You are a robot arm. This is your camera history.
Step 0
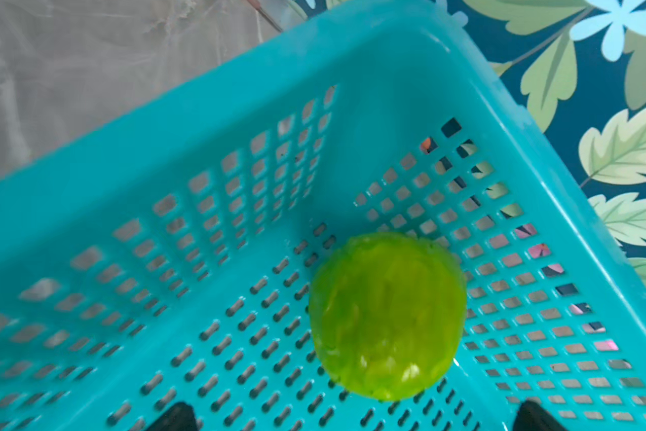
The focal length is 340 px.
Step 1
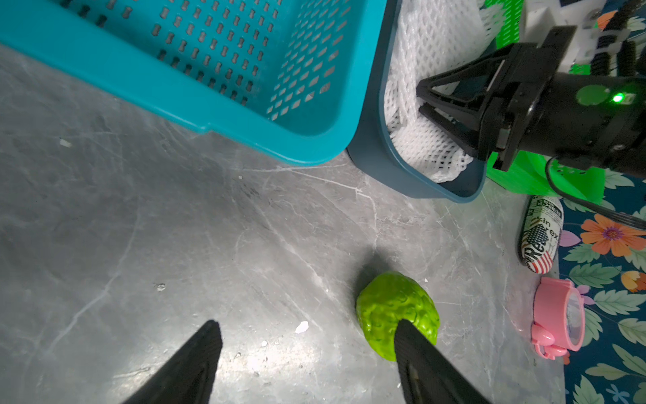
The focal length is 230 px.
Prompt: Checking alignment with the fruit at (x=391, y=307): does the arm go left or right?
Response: Right

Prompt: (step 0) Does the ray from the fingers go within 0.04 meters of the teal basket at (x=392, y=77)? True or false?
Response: False

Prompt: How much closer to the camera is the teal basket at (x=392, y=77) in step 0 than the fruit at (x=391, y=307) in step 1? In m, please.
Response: 0.062 meters

